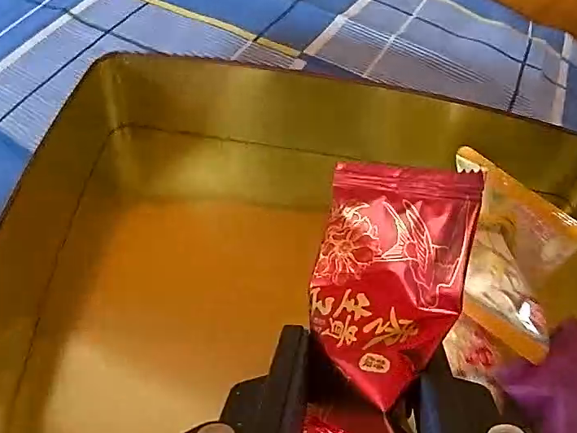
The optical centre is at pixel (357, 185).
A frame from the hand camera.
Please state where the small red snack packet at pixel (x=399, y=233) is relative to the camera as three numbers (x, y, z) in cm, using axes x forward, y left, z up. (11.3, -1.0, -0.6)
